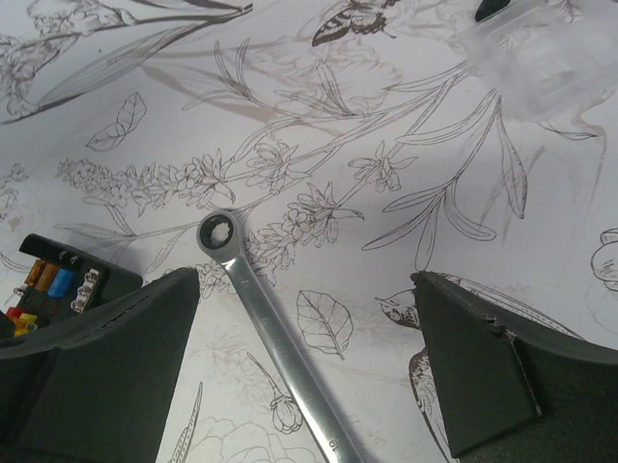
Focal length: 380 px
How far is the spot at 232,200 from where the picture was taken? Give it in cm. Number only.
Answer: 28.3
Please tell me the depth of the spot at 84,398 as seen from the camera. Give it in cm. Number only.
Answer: 7.5
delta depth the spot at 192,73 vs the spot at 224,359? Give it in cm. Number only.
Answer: 8.3
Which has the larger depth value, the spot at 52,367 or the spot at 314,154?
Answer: spot at 314,154
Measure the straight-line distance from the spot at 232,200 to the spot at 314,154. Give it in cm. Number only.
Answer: 7.0
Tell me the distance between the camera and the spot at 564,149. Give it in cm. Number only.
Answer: 23.7
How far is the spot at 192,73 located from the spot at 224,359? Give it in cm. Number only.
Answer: 24.3
